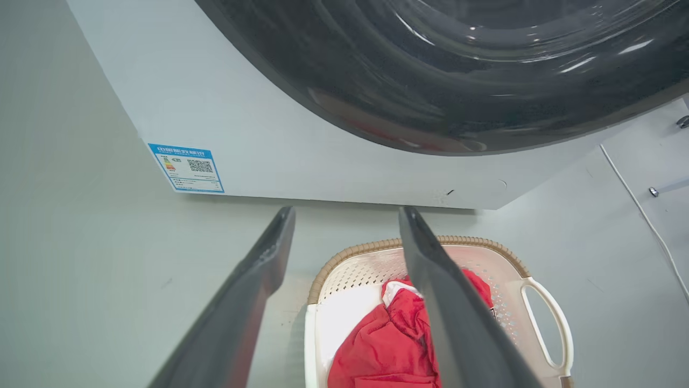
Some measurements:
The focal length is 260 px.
**Question:** Give me the range from the camera to the basket @ (372, 270). Tell me briefly.
**Answer:** About 14 inches from the camera.

**Question:** I'd like to know which is nearer the camera: the surface at (466, 176) or the surface at (493, 272). Tell me briefly.
**Answer:** the surface at (493, 272)

**Question:** Which is the far one, the surface at (638, 158) or the surface at (475, 274)? Tell me briefly.
**Answer:** The surface at (638, 158) is deeper.

**Question:** What distance separates the surface at (483, 279) from the camera? Tell me briefly.
**Answer:** The depth is 15 inches.

